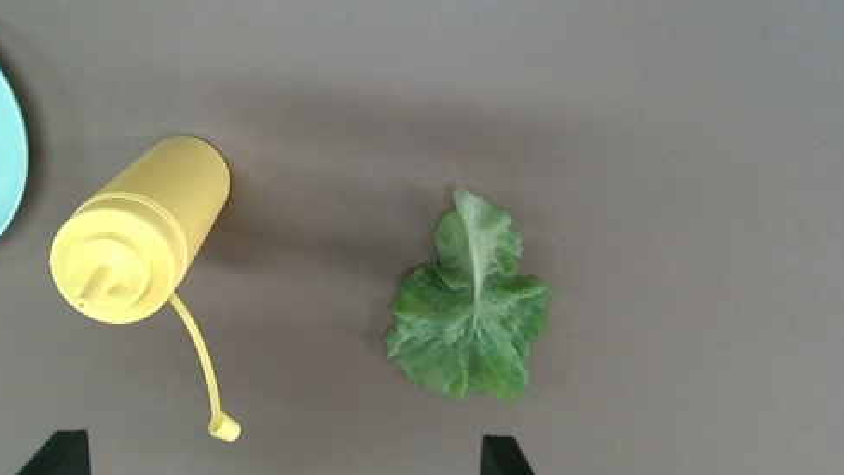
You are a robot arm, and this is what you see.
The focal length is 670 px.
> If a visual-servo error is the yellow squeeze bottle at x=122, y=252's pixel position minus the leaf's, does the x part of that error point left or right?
left
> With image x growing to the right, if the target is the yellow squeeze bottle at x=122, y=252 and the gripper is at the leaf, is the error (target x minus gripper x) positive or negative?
negative
